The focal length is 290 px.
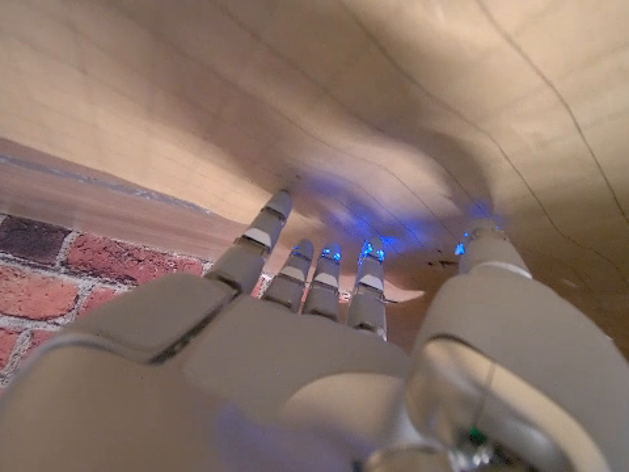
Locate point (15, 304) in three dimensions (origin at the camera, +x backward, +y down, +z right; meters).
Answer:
(-0.460, 0.091, -0.416)

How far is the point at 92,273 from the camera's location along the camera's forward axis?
485 mm

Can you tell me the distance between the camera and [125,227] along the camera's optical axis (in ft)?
1.339

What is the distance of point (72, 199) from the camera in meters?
0.340

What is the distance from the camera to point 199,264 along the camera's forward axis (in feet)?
1.675

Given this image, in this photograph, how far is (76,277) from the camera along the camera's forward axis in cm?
48.1

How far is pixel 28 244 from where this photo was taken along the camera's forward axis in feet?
1.587

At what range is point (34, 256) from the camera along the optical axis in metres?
0.480

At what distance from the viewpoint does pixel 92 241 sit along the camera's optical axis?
499 millimetres

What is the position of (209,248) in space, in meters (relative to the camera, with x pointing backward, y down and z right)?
(-0.426, 0.017, -0.144)

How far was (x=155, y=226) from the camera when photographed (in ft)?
1.210

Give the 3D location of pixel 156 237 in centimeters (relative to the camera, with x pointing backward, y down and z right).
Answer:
(-42.7, 0.3, -21.2)
